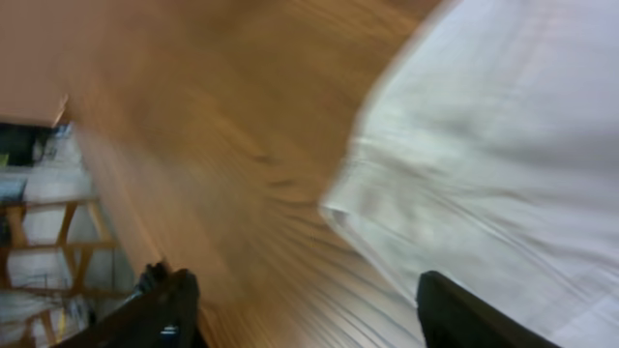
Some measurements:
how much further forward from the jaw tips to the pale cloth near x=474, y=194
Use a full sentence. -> Counting only the direction the gripper points, the pale cloth near x=474, y=194 is ahead of the jaw tips by 10.3 cm.
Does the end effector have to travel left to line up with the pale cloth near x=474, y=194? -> No
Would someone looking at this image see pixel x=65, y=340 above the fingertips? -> No.
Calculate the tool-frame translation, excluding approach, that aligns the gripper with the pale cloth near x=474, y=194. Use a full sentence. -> The in-plane displacement from the gripper axis to the pale cloth near x=474, y=194 amounts to 10.6 cm right and 2.4 cm down.
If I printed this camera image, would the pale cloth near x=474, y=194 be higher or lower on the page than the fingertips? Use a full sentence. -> The pale cloth near x=474, y=194 is higher in the camera image.
